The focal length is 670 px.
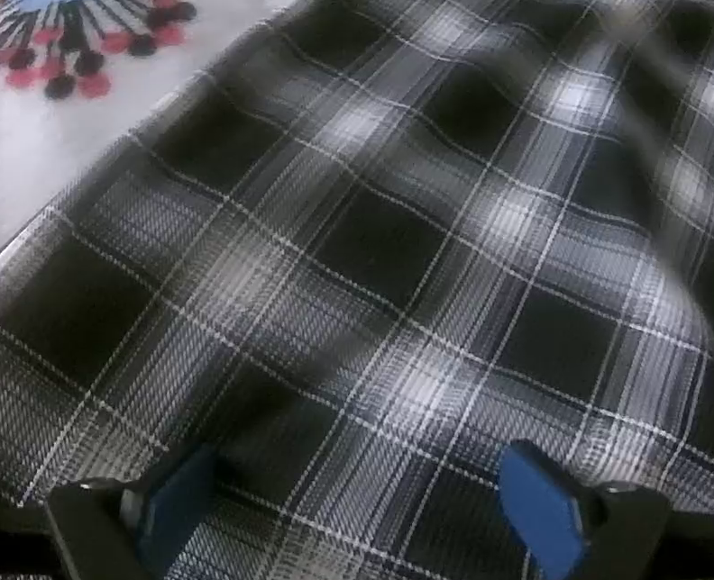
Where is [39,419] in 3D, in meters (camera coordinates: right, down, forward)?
(-0.073, 0.030, 0.141)

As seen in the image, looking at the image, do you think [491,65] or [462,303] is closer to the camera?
[462,303]

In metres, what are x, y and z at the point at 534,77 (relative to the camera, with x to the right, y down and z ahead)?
(0.062, -0.075, 0.224)

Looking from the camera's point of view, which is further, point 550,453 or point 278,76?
point 278,76

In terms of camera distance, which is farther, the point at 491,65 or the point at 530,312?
the point at 491,65

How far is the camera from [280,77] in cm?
20.5

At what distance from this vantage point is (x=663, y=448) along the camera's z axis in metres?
0.168

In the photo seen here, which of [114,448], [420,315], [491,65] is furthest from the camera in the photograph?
[491,65]

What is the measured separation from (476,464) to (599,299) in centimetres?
6.2

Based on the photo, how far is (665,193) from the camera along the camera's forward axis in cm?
20.9

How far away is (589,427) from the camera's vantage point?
6.66 inches

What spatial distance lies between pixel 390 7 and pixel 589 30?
0.082 metres

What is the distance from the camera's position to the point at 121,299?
161 mm

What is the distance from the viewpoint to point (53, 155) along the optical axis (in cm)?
17.9

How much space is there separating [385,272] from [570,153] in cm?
7.9

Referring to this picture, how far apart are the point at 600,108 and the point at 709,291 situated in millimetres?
75

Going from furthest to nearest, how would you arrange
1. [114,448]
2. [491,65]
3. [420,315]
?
[491,65] → [420,315] → [114,448]

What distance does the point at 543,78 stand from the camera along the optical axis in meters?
0.225

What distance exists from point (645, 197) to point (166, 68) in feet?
0.525

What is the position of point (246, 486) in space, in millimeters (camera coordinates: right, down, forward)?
(-25, 45, 149)

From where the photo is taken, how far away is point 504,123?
0.692ft

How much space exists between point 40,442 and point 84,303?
3.6cm

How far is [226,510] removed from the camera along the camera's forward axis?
146 millimetres
